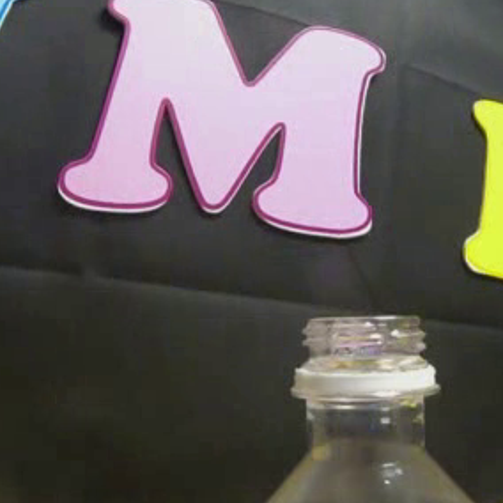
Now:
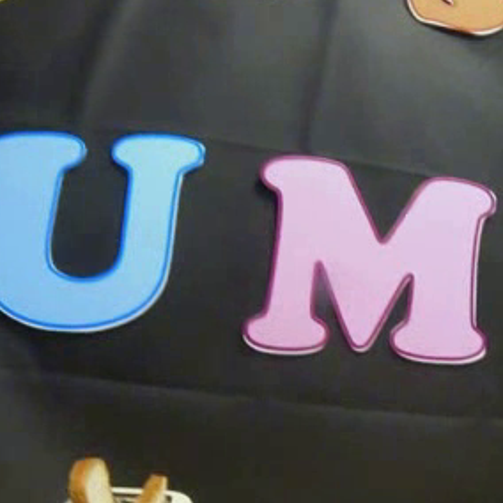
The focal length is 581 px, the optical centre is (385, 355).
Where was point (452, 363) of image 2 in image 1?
[330, 237]
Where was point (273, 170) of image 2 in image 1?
[124, 0]
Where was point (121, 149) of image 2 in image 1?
out of view
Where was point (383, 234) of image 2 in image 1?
[251, 76]
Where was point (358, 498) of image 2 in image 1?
[215, 419]
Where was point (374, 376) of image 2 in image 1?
[230, 248]
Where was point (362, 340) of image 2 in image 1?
[215, 199]
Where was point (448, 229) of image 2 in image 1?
[330, 80]
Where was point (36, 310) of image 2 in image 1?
out of view
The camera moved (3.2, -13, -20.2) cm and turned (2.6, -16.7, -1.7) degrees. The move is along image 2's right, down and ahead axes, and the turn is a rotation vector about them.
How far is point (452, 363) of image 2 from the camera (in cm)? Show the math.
Match in image 1: (330, 237)
Lens distortion: too large to triangulate
Depth ~ 82.8 cm
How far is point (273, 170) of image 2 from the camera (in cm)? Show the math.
Match in image 1: (124, 0)
Lens distortion: too large to triangulate
Depth ~ 73.1 cm
